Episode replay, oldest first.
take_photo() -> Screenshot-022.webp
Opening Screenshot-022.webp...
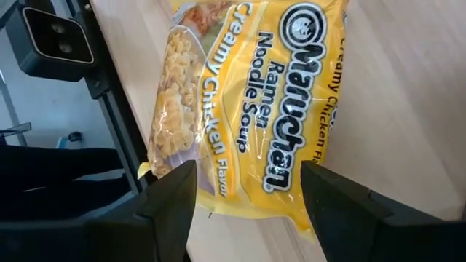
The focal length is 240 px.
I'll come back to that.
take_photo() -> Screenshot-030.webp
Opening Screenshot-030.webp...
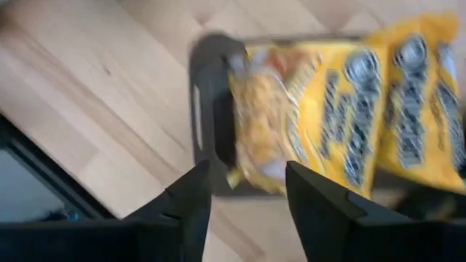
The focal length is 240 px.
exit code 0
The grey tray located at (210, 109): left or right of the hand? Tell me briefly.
From what I can see, left.
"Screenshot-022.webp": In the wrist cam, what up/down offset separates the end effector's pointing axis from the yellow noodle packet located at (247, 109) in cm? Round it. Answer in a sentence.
I'd say 2 cm up.
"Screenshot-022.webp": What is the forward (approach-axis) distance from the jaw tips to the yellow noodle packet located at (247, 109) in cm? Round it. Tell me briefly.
Roughly 3 cm.
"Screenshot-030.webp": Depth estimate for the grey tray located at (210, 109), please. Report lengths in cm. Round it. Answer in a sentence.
The grey tray located at (210, 109) sits about 27 cm away.
